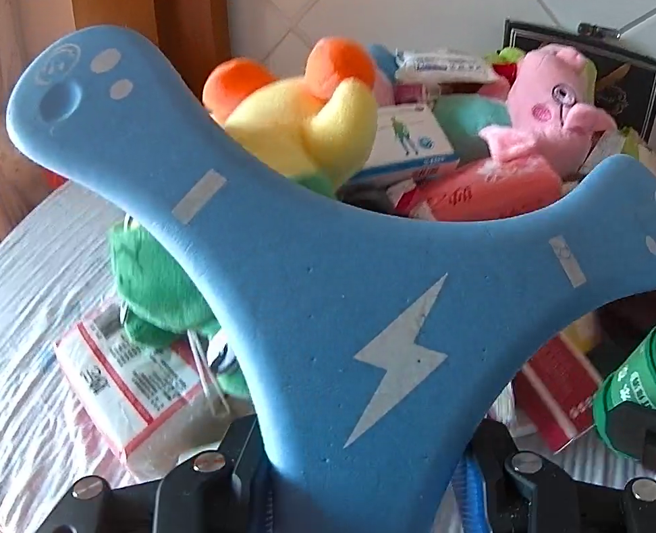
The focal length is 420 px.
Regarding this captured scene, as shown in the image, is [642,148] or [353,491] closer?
[353,491]

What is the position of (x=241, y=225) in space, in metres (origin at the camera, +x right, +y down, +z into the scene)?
(-0.020, -0.009, 0.093)

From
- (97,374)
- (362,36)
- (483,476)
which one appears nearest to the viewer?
(483,476)

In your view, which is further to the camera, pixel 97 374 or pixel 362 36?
pixel 362 36

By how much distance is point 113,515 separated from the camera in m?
0.066

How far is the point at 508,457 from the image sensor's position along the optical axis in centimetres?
7.9

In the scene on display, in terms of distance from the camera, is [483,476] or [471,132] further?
[471,132]

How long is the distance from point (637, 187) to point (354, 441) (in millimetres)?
128

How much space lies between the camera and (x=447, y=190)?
283mm

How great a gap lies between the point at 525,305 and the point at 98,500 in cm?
10.6

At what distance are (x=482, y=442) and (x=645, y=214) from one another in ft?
0.327

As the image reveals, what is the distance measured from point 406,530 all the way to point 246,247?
0.236 feet

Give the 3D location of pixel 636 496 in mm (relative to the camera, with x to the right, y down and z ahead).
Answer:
(61, 46, 56)

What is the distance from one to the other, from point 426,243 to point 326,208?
24mm

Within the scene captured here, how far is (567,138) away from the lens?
0.318m

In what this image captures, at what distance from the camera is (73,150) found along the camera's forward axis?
97 mm

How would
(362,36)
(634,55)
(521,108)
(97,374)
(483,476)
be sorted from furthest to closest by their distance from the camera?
(362,36)
(634,55)
(521,108)
(97,374)
(483,476)

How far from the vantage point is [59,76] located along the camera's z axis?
3.84 inches

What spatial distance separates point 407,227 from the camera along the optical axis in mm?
96

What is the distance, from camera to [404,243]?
0.094 metres

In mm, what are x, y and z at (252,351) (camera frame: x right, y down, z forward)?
(-16, 18, 87)

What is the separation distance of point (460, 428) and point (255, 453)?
46 millimetres

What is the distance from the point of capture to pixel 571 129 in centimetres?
31.7
